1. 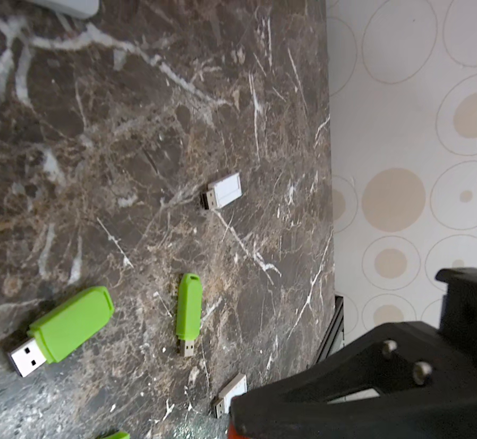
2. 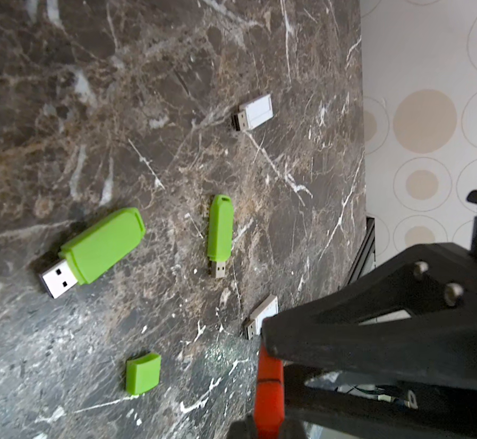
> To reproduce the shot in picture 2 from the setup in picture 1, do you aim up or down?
down
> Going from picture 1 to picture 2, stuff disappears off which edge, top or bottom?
top
